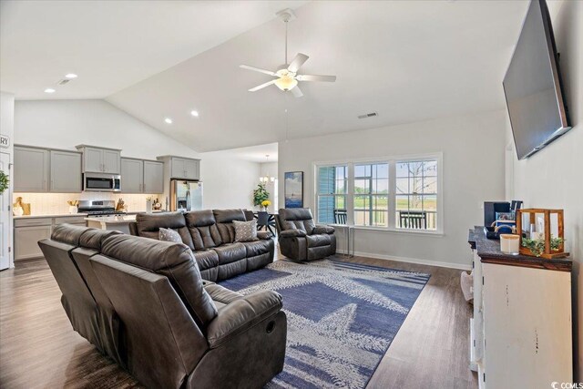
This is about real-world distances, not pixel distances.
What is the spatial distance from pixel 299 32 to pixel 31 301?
188 inches

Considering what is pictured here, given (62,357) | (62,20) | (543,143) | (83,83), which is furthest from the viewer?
(83,83)

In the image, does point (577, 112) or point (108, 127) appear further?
point (108, 127)

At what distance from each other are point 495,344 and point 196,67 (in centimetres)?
553

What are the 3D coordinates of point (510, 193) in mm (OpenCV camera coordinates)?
(3233, -13, 4281)

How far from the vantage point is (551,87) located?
5.00 feet

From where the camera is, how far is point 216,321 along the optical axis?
1.60 meters

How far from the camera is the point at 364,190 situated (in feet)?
20.6

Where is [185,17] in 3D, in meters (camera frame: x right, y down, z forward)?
(-1.23, -2.05, 3.37)

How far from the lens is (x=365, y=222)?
247 inches

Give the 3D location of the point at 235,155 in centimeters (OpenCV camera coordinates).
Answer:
(-199, -139, 1033)

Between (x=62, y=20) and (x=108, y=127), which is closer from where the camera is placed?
(x=62, y=20)

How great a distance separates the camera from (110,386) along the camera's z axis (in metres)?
1.95

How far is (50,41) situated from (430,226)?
629 centimetres

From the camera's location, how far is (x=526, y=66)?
1.91 m

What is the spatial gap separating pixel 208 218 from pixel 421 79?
407 centimetres

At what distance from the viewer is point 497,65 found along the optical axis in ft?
12.6

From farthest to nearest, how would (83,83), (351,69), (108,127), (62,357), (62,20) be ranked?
1. (108,127)
2. (83,83)
3. (351,69)
4. (62,20)
5. (62,357)

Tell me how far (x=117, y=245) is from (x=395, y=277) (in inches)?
156

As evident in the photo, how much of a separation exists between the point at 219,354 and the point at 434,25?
3957 mm

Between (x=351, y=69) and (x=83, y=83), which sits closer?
(x=351, y=69)

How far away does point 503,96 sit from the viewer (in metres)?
4.39

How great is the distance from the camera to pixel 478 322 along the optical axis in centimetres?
217
